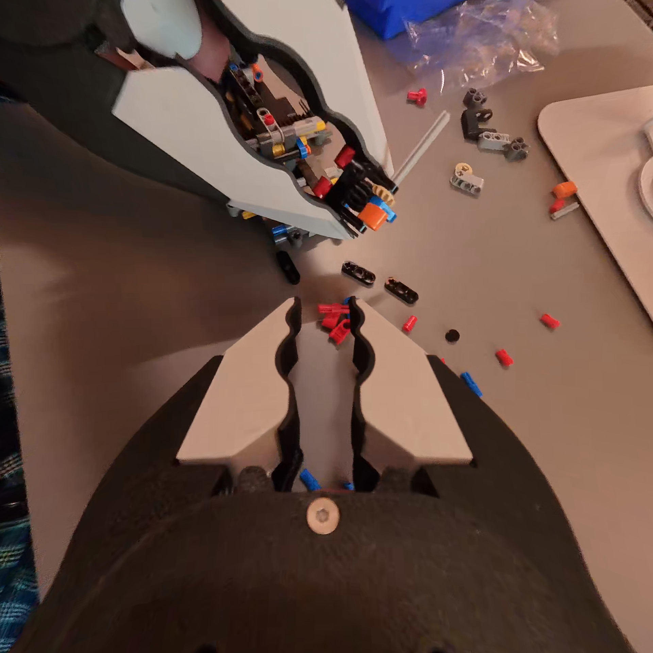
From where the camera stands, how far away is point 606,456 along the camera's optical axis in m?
0.16

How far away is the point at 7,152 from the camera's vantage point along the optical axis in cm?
18.3

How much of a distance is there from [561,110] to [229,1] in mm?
280

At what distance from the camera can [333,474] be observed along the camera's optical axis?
0.483ft

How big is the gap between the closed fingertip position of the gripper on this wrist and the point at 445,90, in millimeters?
211

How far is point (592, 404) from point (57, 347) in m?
0.32

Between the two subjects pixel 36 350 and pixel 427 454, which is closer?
pixel 427 454

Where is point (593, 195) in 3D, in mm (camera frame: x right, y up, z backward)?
(201, 98, -206)

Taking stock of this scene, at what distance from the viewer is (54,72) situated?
0.252 ft

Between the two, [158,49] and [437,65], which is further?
[437,65]

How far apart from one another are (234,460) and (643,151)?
14.26 inches

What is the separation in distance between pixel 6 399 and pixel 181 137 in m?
0.19

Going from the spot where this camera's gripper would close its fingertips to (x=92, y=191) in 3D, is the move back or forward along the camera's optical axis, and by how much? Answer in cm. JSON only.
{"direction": "forward", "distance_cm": 2.8}

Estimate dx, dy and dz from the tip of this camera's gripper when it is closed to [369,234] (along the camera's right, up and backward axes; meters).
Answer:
(0.029, 0.048, -0.036)

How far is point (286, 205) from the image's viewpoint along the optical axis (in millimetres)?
116

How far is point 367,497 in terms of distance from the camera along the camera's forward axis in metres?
0.05

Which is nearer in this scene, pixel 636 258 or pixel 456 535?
pixel 456 535

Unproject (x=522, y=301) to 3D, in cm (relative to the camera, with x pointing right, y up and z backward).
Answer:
(13.1, 1.6, -18.3)

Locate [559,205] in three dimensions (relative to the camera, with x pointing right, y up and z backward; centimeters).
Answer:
(17.0, 8.8, -19.9)

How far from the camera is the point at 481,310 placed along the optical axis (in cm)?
17.9

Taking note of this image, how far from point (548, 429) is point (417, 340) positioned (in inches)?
3.57

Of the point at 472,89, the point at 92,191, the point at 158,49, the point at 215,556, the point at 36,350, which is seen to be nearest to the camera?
the point at 215,556

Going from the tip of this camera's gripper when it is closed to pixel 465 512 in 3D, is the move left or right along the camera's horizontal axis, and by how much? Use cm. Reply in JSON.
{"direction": "right", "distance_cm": 2.5}

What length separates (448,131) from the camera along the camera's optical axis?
8.56 inches

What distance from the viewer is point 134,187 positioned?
0.18 meters

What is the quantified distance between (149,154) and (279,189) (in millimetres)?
45

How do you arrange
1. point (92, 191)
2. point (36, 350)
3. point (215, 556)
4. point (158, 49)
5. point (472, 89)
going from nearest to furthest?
1. point (215, 556)
2. point (158, 49)
3. point (36, 350)
4. point (92, 191)
5. point (472, 89)
